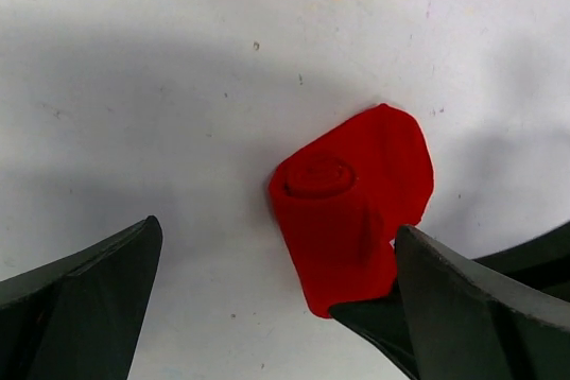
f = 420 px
The red sock at 343,194, relative to the gripper: left side or right side?
Right
Along the direction of approach, how far does the red sock at 343,194 lie ahead of the tips?
27 millimetres
